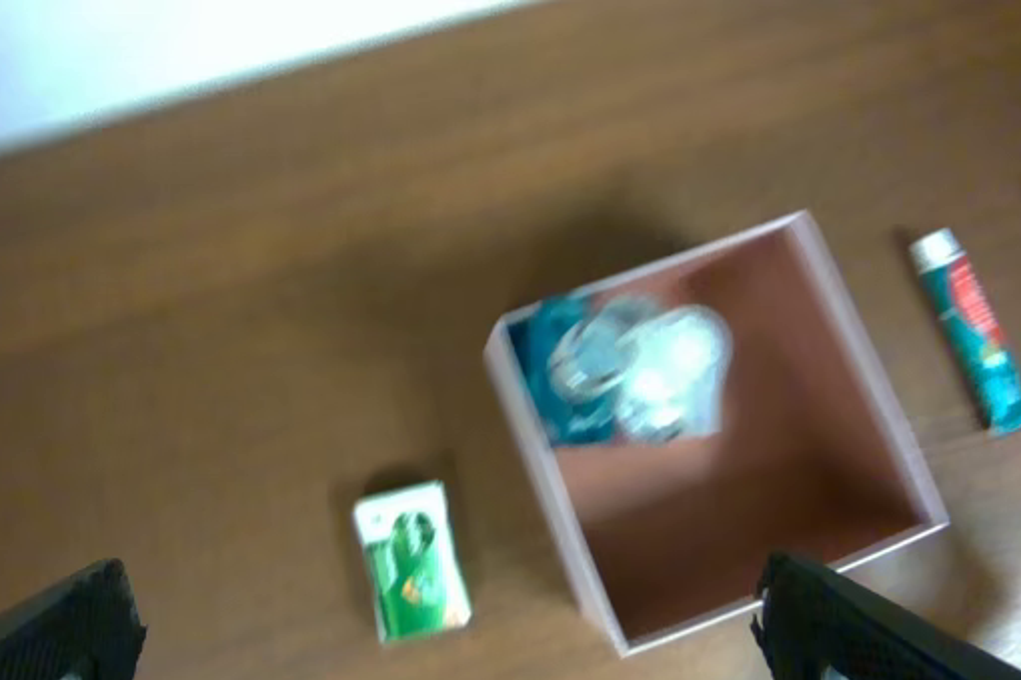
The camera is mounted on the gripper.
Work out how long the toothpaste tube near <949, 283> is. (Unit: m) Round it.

0.14 m.

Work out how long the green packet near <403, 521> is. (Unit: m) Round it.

0.09 m.

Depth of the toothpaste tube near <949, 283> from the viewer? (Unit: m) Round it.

0.45 m.

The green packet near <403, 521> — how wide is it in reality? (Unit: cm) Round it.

5 cm.

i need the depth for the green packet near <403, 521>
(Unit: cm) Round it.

41 cm.

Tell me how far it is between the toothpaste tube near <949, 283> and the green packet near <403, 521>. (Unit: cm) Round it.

41 cm.

